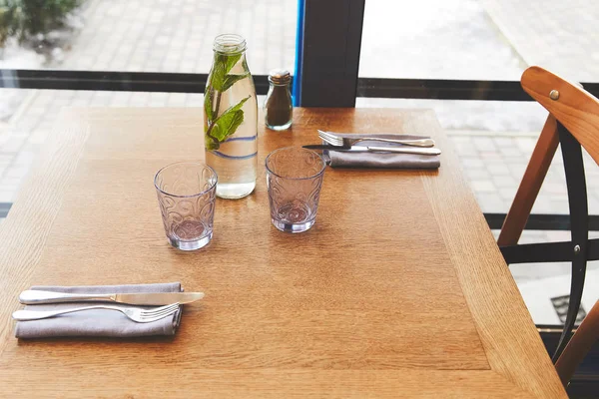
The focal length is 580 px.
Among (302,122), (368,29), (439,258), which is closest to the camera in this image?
(439,258)

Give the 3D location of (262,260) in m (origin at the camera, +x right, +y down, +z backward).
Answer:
(-0.06, 0.09, -0.88)

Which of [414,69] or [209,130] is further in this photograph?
[414,69]

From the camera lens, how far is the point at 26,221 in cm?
94

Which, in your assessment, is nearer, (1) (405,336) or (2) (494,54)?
(1) (405,336)

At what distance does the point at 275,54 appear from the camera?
5.52ft

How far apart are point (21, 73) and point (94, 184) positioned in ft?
2.84

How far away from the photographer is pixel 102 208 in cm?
98

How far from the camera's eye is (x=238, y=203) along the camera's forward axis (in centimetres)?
101

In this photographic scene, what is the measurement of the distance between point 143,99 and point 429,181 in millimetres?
1048

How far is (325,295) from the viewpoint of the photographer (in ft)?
2.68

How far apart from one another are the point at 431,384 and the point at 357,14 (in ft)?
3.10

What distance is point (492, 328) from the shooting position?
0.78m

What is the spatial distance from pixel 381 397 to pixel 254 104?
1.76 ft

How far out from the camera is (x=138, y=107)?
131cm

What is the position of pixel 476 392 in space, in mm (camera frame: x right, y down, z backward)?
(209, 228, -689)

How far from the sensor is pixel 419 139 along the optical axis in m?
1.18

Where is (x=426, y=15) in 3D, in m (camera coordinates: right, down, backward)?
(0.36, -0.53, -1.67)

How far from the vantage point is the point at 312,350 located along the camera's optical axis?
73 cm

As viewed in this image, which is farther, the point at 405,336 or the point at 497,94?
the point at 497,94

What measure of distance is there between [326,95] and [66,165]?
67 cm

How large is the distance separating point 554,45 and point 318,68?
813 millimetres

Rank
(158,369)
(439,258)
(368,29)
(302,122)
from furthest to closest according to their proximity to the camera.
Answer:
(368,29) > (302,122) > (439,258) > (158,369)
